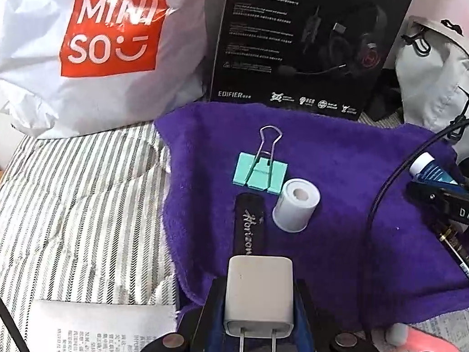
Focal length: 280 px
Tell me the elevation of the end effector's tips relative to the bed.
5.6 cm
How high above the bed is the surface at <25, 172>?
0.0 cm
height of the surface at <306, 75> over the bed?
5.4 cm
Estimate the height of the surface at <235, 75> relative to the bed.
4.2 cm
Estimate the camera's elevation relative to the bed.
17.9 cm
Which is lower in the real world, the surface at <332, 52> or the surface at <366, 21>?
The surface at <332, 52>
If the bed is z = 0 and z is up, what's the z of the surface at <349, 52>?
9.7 cm
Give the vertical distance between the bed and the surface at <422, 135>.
4.1 cm
